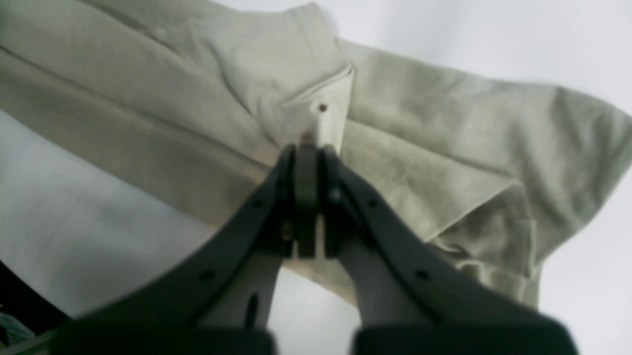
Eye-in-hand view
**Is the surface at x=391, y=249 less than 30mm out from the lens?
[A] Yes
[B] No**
[B]

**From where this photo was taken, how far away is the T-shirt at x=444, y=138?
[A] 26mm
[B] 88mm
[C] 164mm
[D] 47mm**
[C]

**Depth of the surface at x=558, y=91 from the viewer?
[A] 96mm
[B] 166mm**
[B]

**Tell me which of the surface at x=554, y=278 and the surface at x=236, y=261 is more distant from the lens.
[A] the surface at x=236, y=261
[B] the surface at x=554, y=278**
[B]

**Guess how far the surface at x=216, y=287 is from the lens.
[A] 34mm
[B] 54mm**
[B]

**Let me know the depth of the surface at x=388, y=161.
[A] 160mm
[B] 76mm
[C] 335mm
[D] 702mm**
[A]

